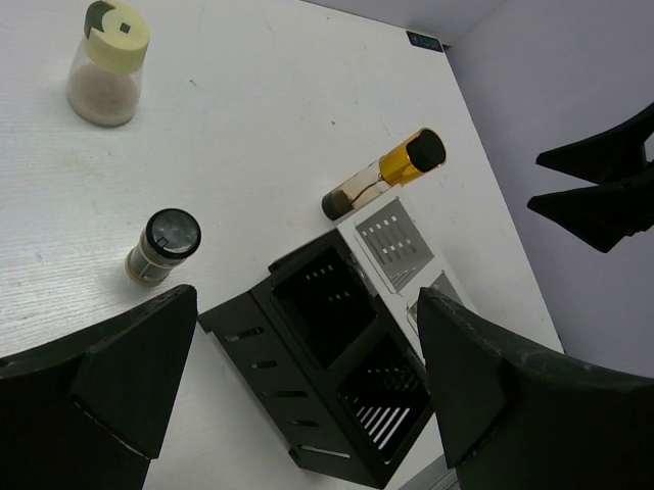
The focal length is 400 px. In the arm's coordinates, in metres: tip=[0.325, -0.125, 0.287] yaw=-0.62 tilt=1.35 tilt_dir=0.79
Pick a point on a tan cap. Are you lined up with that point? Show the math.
Tan cap: at (117, 31)
Spot straight below the gripper: (144, 369)
Gap right in the image: about -0.089 m
Gap up in the image: about 0.245 m
Image right, in the arm's axes = (cos(yaw), sin(yaw)) = (cos(-0.62), sin(-0.62)) = (0.814, -0.581)
Image up, in the arm's axes = (-sin(yaw), cos(yaw)) = (0.581, 0.814)
Move = gap right * image right + gap up * image up = -0.089 * (0.814, -0.581) + 0.245 * (0.581, 0.814) = (0.070, 0.251) m
Goal = tip + move = (0.325, -0.125) + (0.070, 0.251) = (0.395, 0.126) m
Distance to move = sqrt(0.070^2 + 0.251^2) = 0.261 m
Lined up (within 0.02 m)? 0.261 >= 0.02, so no
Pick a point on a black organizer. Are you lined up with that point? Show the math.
Black organizer: at (308, 362)
Spot straight below the gripper: (144, 369)
Gap right in the image: about 0.092 m
Gap up in the image: about -0.001 m
Image right, in the arm's axes = (cos(yaw), sin(yaw)) = (cos(-0.62), sin(-0.62)) = (0.814, -0.581)
Image up, in the arm's axes = (-sin(yaw), cos(yaw)) = (0.581, 0.814)
Move = gap right * image right + gap up * image up = 0.092 * (0.814, -0.581) + (-0.001) * (0.581, 0.814) = (0.074, -0.054) m
Goal = tip + move = (0.325, -0.125) + (0.074, -0.054) = (0.399, -0.179) m
Distance to move = sqrt(0.074^2 + (-0.054)^2) = 0.092 m
Lined up (within 0.02 m)? 0.092 >= 0.02, so no
